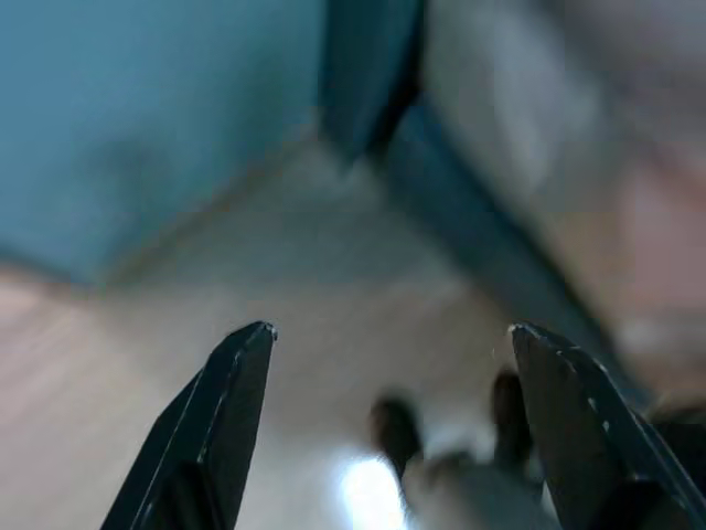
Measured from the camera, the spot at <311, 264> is 797 mm away.
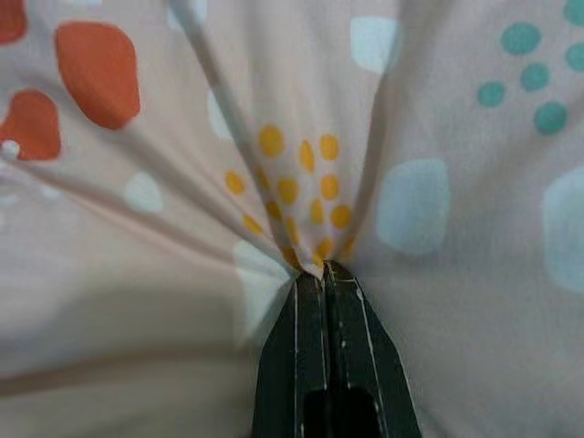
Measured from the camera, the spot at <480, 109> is 82 mm away.
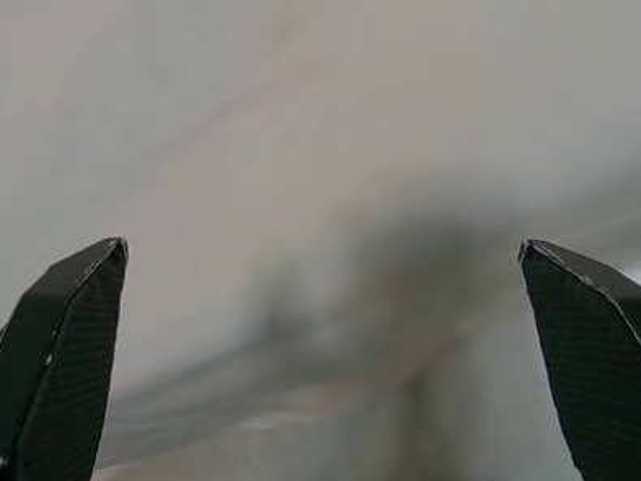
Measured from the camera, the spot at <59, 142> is 306 mm away.
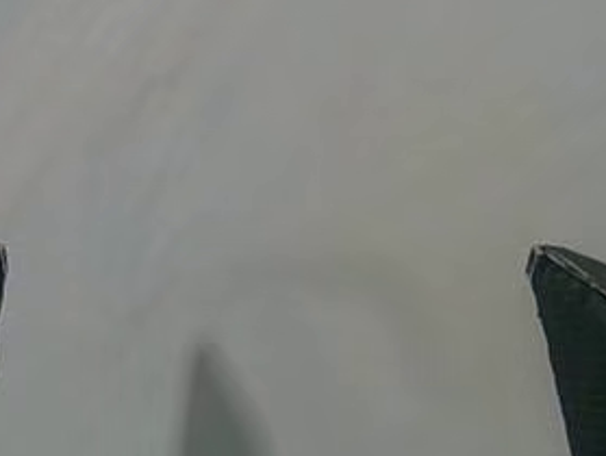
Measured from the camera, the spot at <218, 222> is 185 mm away.
